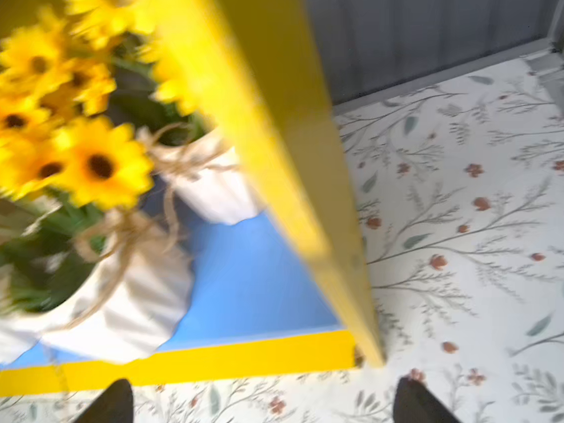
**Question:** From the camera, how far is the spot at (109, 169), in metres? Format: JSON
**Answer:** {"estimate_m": 0.149}

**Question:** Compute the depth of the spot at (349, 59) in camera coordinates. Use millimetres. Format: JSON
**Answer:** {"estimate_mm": 444}

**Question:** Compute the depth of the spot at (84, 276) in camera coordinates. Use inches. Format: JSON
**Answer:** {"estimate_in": 7.3}

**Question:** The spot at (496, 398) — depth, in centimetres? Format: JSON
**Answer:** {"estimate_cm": 27.8}

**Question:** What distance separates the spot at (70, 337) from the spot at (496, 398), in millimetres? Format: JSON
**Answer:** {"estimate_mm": 312}

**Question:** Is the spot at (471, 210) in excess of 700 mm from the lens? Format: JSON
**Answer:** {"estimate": false}

